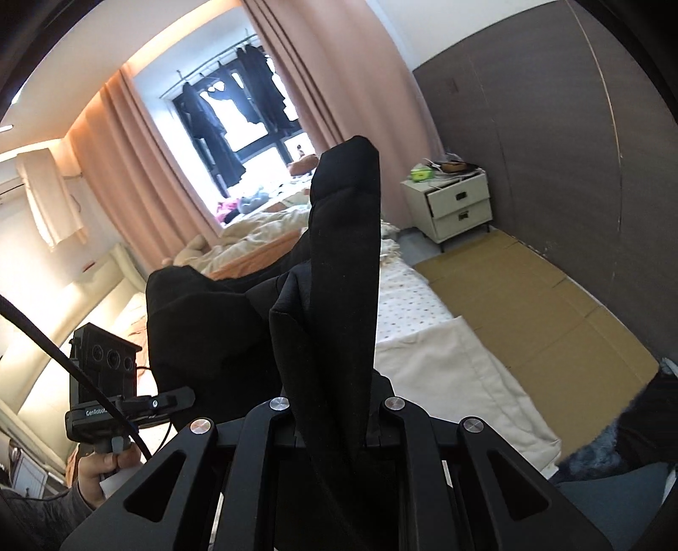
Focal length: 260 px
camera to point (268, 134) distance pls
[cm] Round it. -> 233 cm
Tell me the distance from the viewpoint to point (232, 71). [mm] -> 1961 mm
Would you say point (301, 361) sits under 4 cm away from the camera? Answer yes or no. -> No
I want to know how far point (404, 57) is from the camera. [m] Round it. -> 1.37 m
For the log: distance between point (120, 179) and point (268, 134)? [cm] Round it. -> 149 cm
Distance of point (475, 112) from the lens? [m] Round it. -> 1.15 m
